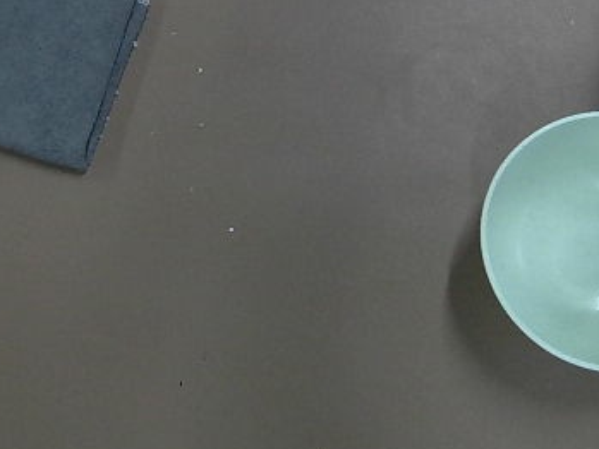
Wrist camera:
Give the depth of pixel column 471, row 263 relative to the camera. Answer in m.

0.458 metres

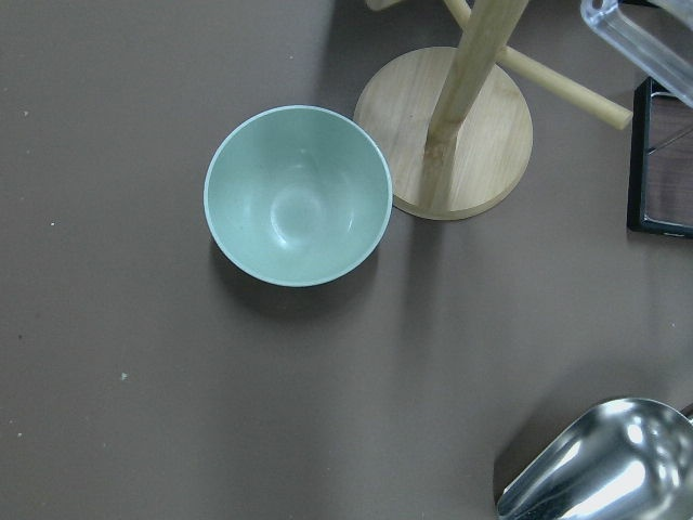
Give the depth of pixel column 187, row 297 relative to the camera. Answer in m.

0.399 metres

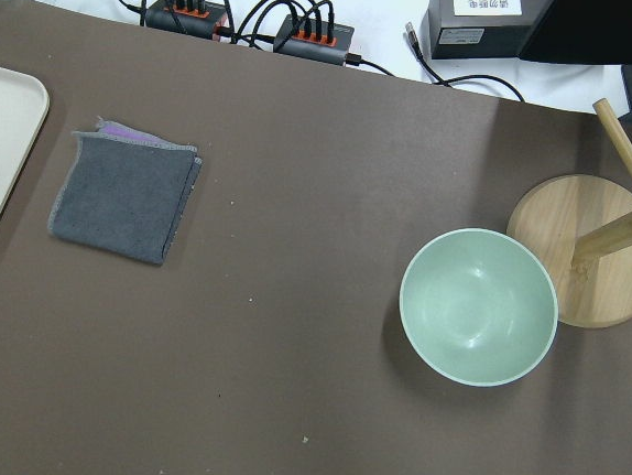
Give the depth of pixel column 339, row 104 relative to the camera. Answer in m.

0.542 metres

